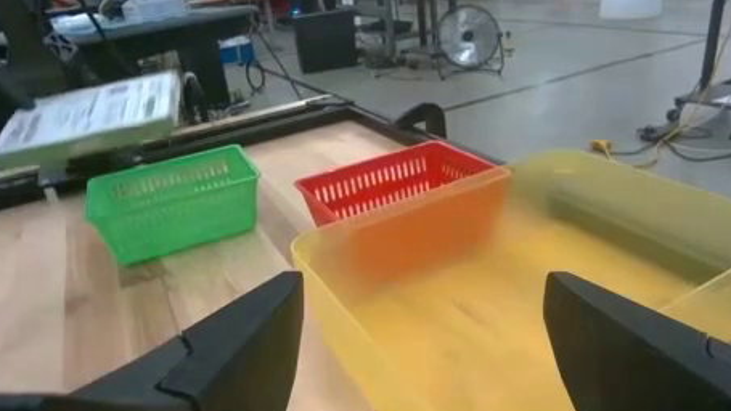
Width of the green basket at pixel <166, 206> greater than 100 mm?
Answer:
Yes
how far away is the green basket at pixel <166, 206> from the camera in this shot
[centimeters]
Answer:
Approximately 45.9 cm
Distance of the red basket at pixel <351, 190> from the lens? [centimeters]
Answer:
Approximately 47.9 cm
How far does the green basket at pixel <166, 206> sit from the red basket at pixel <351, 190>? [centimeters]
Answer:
Approximately 16.4 cm
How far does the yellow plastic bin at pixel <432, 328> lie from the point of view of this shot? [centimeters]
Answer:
Approximately 35.0 cm
